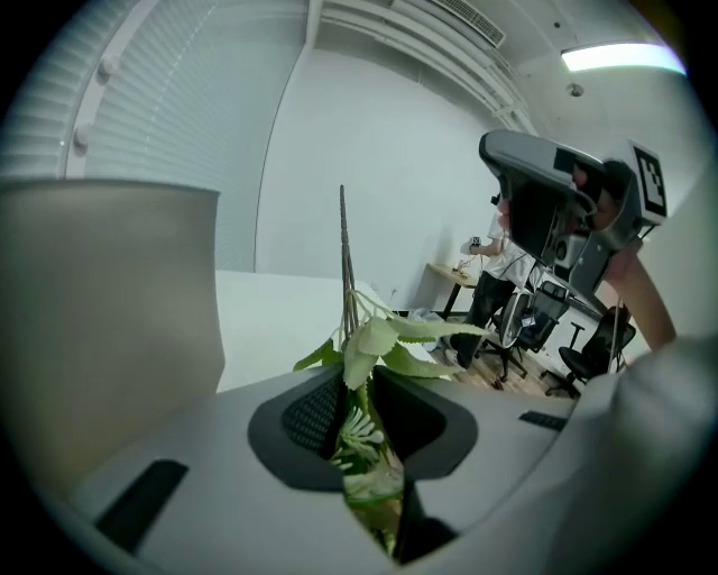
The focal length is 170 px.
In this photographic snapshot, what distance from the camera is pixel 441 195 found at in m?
1.491

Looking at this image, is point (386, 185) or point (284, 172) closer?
point (284, 172)

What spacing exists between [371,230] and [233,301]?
48.73 inches

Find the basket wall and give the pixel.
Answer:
[101,303]

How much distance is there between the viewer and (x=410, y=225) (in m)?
1.509

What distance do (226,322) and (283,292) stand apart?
0.627 feet

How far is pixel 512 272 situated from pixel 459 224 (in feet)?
3.087

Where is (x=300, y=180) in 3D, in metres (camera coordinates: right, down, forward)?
(-0.431, -0.766, 1.094)

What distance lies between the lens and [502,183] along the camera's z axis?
11.5 cm

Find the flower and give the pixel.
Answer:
(381, 335)

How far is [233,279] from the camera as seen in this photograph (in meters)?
0.486

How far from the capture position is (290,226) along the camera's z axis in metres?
1.188

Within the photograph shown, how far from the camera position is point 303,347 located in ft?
1.017

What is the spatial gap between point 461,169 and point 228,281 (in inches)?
86.43

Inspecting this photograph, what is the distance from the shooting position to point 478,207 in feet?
5.462

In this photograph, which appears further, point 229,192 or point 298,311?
point 229,192

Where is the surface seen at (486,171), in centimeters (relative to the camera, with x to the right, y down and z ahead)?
(154.5, -137.2, 153.2)

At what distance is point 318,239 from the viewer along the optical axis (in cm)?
129.6

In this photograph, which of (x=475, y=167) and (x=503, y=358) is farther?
(x=475, y=167)
